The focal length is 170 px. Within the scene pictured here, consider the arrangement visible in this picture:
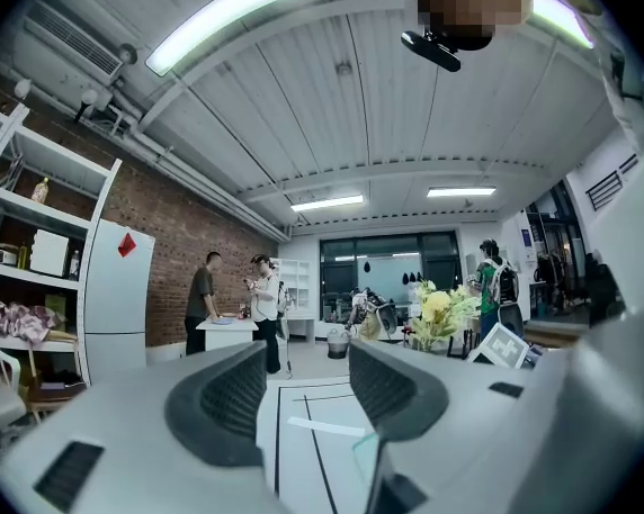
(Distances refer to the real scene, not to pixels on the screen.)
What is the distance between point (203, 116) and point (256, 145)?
0.736 m

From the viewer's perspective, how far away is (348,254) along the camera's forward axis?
4.291m

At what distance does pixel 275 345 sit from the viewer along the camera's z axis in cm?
203.5

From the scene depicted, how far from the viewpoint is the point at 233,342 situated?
55.79 inches

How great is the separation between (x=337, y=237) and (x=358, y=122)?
2984 mm

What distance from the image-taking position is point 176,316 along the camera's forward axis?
171.8cm

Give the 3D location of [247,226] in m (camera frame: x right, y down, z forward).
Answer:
(-1.558, -0.644, 3.336)

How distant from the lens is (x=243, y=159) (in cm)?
205.7

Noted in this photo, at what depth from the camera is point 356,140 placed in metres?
1.853

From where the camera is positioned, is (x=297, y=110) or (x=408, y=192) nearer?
(x=297, y=110)

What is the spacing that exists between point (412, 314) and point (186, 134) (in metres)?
4.673

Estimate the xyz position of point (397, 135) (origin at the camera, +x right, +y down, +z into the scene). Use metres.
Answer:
(0.932, -1.460, 1.729)

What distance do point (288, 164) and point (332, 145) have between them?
697 millimetres

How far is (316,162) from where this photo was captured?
7.352 ft

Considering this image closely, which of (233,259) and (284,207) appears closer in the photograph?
(233,259)

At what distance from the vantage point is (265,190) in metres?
2.673

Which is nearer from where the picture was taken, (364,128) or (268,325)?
(364,128)

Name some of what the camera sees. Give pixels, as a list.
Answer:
- ceiling (275, 65)
- table (296, 423)
